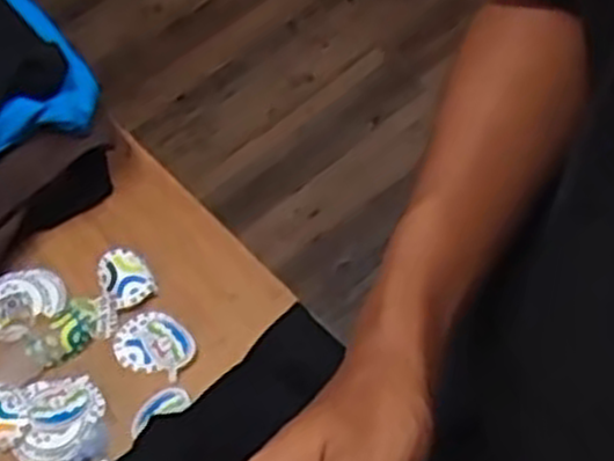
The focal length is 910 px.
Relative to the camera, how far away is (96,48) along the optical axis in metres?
1.97

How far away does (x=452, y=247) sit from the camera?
16.31 inches

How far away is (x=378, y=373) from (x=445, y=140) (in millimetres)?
131

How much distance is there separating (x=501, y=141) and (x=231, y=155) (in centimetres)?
142.0

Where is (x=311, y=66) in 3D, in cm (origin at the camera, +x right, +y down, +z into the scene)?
(0.9, -35.2, 196.5)

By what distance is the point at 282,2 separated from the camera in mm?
2058

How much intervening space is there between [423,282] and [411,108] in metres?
1.54

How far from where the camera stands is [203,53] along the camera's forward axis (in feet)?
6.42

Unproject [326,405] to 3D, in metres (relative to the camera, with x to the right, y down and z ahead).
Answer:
(0.008, 0.070, 0.361)

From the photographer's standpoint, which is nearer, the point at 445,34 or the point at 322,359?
the point at 322,359

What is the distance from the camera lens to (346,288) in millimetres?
1664

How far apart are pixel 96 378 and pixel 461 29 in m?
1.48

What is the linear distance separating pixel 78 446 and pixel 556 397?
1.393 ft

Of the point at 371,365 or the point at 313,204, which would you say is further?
the point at 313,204

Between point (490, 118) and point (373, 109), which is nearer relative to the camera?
point (490, 118)

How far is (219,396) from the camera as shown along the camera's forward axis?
0.72 metres

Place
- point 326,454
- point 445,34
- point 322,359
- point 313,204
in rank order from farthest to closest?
point 445,34 → point 313,204 → point 322,359 → point 326,454

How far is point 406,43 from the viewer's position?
1.97 metres

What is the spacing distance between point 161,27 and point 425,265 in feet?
5.63

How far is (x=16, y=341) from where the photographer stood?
77.1 cm

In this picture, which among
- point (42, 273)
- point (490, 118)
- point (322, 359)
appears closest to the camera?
point (490, 118)

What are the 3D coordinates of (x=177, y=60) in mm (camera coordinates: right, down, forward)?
(-273, -359, 1940)

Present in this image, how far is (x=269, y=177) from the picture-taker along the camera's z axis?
180.0 cm
